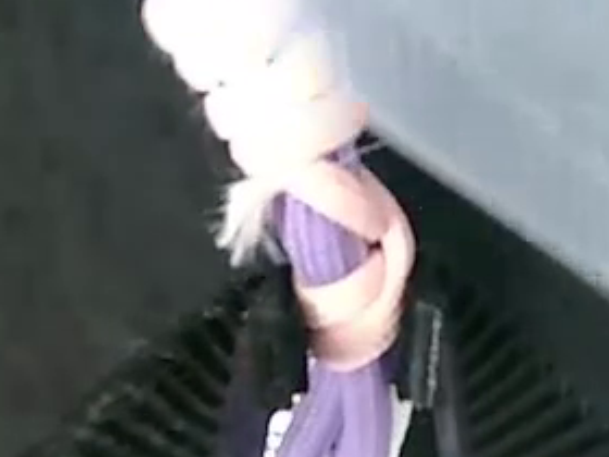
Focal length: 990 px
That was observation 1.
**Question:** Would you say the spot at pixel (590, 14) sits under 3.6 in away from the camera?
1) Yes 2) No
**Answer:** 2

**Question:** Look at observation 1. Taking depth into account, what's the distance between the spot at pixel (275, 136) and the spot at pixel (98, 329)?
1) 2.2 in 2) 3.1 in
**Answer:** 1

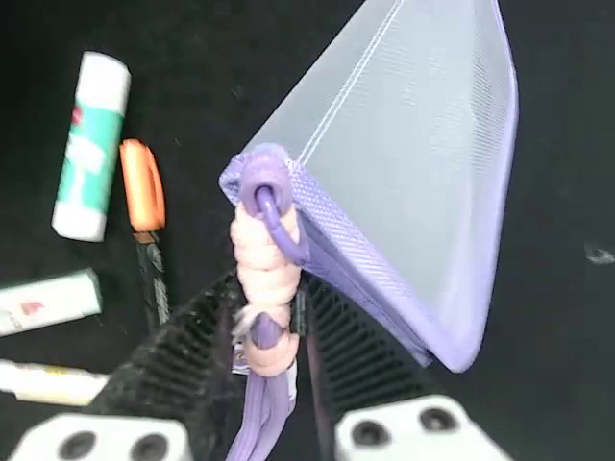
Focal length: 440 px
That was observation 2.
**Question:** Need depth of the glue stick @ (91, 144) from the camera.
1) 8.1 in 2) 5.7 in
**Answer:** 1

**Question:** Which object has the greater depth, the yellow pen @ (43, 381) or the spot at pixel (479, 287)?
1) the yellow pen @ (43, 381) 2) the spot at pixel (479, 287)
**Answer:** 2

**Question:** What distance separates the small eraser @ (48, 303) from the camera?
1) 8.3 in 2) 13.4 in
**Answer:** 1

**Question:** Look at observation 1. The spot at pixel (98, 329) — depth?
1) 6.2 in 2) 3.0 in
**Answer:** 1

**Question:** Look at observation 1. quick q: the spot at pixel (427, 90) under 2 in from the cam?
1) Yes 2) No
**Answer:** 2

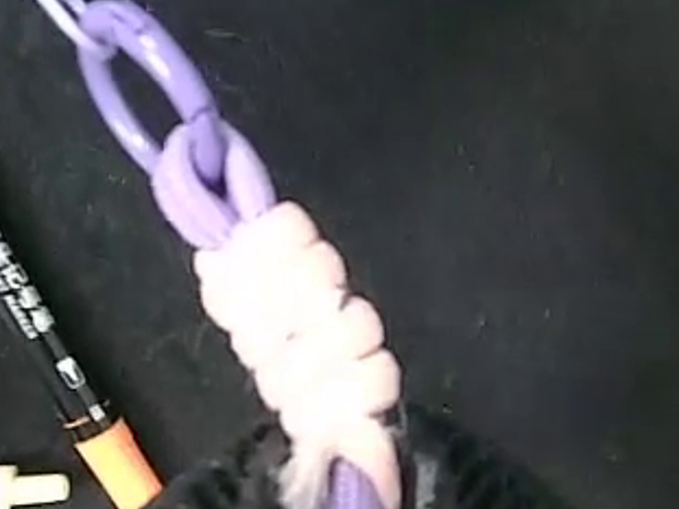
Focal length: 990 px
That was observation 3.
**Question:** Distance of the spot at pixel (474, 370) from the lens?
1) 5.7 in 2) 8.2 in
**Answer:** 2

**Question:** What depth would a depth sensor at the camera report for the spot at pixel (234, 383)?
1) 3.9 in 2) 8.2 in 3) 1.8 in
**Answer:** 2

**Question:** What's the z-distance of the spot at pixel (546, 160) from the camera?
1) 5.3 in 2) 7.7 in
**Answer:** 2

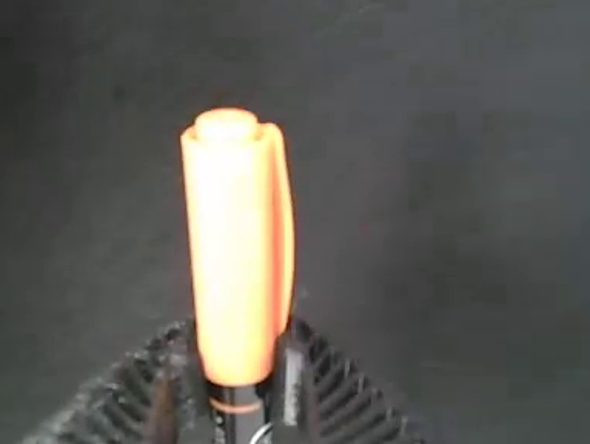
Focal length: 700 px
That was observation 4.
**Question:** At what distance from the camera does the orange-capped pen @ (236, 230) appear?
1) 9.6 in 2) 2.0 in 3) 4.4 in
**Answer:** 3

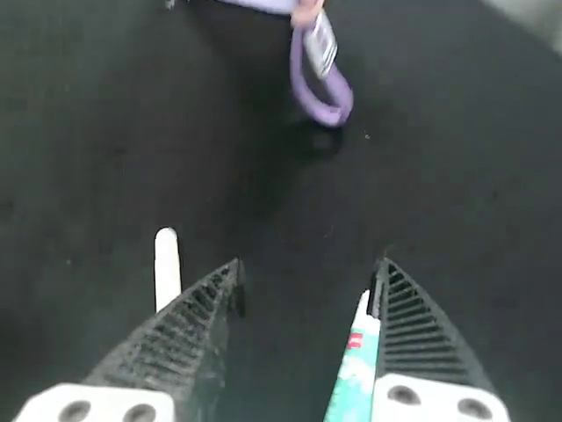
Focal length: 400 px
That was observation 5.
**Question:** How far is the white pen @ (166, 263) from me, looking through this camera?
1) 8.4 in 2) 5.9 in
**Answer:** 1

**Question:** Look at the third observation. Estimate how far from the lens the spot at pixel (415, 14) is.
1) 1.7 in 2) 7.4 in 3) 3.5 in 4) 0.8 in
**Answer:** 2

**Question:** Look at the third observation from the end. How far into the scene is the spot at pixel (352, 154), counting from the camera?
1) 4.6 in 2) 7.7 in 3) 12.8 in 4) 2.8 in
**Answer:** 2

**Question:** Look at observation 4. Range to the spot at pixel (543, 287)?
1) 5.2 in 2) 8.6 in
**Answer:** 2

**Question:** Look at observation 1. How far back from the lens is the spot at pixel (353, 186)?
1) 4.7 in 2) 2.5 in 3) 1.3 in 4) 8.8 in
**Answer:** 1

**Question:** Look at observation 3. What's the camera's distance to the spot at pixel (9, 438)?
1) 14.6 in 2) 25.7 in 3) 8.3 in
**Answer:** 3

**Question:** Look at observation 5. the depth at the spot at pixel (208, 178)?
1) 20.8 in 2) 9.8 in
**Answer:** 2

